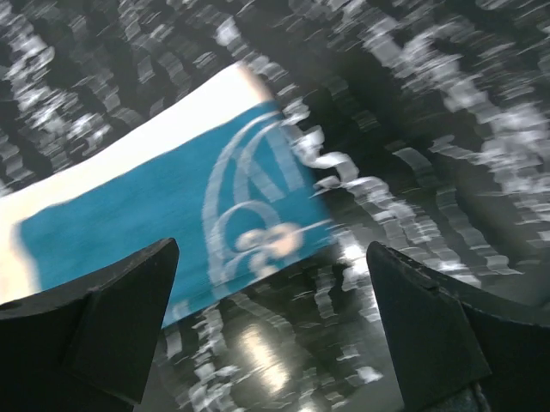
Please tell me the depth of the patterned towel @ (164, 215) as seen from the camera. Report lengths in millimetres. About 308 mm.
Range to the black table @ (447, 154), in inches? About 11.8 in.
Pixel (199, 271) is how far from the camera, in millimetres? About 293 mm.
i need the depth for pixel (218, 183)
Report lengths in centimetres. About 30.4 cm.
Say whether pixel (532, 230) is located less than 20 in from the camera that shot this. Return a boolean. True
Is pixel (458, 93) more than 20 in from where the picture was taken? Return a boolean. False
